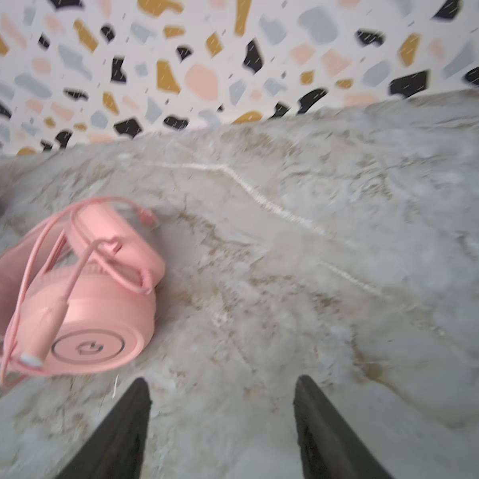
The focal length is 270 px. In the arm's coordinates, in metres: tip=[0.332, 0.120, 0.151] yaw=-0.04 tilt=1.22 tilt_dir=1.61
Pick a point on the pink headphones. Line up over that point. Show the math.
Pink headphones: at (102, 330)
Going straight down, the gripper lands at: (259, 445)
Gap right in the picture: about -0.100 m
Gap up in the picture: about 0.059 m
Picture right, in the arm's axes = (cos(yaw), sin(yaw)) = (cos(-0.04), sin(-0.04)) = (0.999, -0.040)
Picture up, in the arm's axes = (-sin(yaw), cos(yaw)) = (0.040, 0.999)
Move = gap right * picture right + gap up * picture up = -0.100 * (0.999, -0.040) + 0.059 * (0.040, 0.999) = (-0.098, 0.063) m
New position = tip + move = (0.332, 0.120) + (-0.098, 0.063) = (0.234, 0.183) m
Distance to move = sqrt((-0.098)^2 + 0.063^2) = 0.117 m
Lined up already (within 0.02 m)? 0.117 >= 0.02, so no
